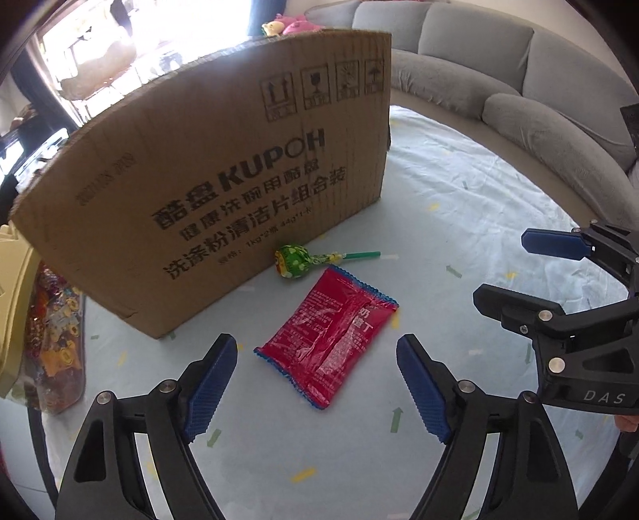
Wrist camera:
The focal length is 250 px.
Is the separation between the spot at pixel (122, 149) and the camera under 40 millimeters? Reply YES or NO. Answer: NO.
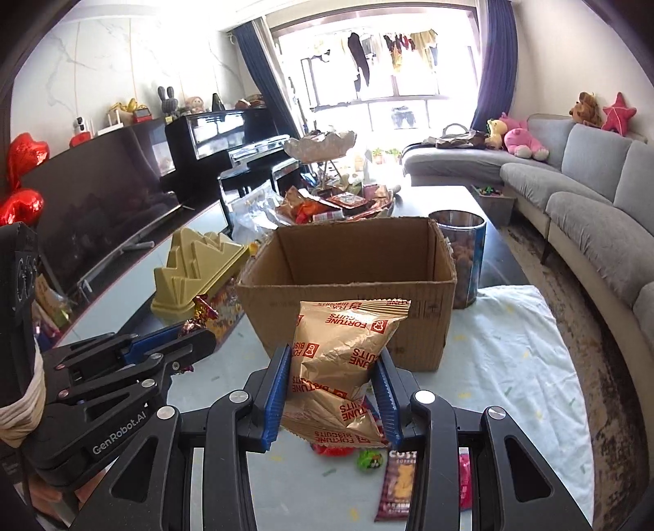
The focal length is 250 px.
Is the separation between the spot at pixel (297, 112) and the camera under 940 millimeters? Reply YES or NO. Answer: NO.
